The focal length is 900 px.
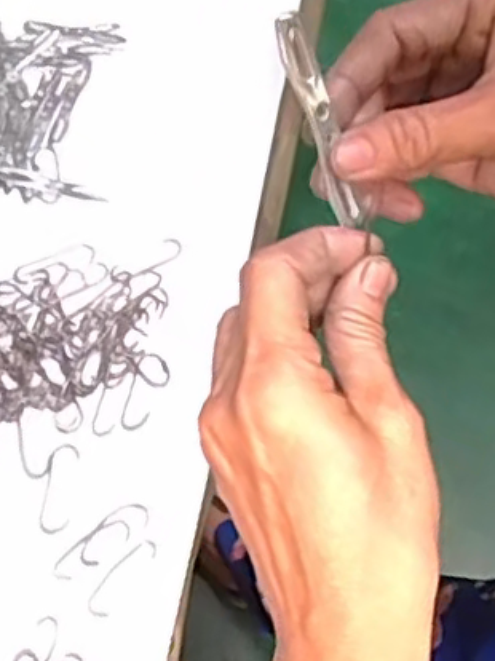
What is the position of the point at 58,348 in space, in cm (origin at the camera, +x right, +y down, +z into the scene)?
(-10.1, 1.0, 47.5)

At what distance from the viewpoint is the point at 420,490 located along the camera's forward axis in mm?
256

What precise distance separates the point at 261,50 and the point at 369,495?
0.390m

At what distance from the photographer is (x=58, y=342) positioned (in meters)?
0.477

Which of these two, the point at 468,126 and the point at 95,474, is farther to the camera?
the point at 95,474

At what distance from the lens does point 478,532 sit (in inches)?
49.64

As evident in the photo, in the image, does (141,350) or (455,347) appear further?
(455,347)

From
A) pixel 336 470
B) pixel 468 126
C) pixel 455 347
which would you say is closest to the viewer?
pixel 336 470

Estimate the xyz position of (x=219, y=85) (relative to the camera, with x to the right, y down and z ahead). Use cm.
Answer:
(-1.8, -15.4, 56.2)

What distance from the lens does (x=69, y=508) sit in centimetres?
43.8

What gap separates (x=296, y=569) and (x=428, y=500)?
0.041 metres

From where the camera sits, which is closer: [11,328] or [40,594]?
[40,594]

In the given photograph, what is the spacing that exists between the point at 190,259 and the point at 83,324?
0.069 meters

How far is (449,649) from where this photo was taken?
0.617 m

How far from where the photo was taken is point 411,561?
0.249 meters

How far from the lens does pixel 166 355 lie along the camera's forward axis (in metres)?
0.472

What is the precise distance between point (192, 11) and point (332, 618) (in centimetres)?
45.3

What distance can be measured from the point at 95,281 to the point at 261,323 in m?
0.257

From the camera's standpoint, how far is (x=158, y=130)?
21.47 inches

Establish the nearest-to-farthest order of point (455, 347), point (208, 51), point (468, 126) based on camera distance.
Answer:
point (468, 126) < point (208, 51) < point (455, 347)

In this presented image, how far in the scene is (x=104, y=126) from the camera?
0.544 metres

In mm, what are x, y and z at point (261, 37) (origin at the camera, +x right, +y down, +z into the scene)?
(9, -187, 573)

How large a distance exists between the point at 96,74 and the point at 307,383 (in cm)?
38.0
